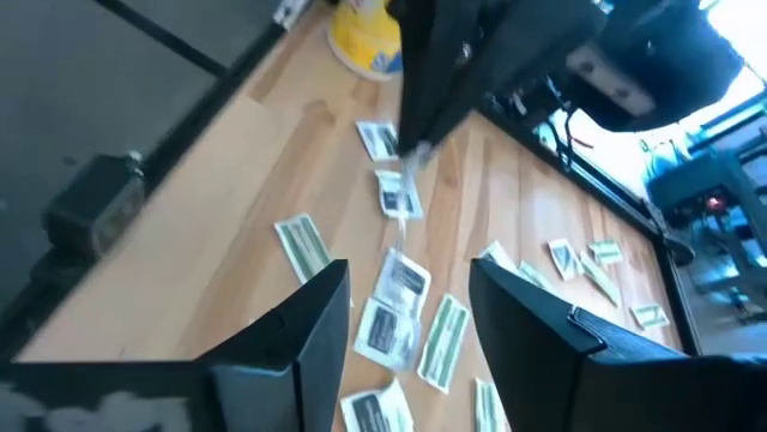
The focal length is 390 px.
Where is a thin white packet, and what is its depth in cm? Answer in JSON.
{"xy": [387, 341], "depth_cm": 32.9}
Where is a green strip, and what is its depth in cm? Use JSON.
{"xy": [451, 358], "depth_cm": 35.6}
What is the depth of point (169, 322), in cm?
25.0
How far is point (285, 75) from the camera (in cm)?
41.8
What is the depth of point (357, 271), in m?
0.347
